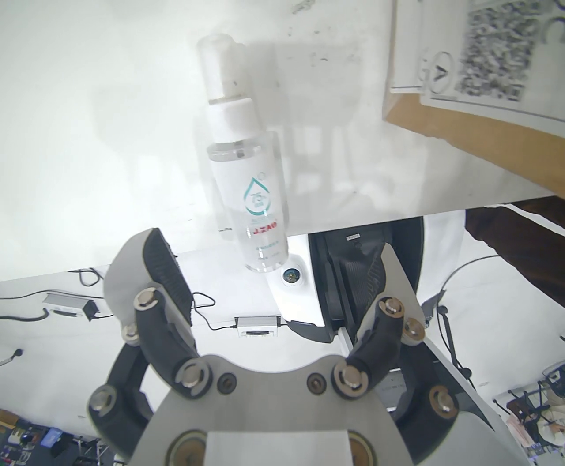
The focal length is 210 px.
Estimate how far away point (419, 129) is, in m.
0.10
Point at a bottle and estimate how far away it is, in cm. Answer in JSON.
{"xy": [242, 155], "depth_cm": 11.3}
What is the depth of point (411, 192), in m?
0.17
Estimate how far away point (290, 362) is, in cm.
157.4
